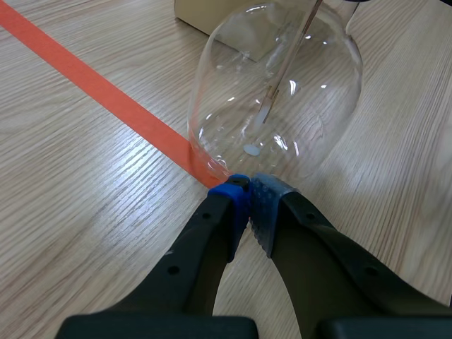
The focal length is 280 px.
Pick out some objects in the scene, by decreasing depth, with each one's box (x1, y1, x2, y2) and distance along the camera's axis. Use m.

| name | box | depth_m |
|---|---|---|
| orange tape strip | [0, 1, 219, 187] | 0.189 |
| cardboard box | [174, 0, 357, 61] | 0.130 |

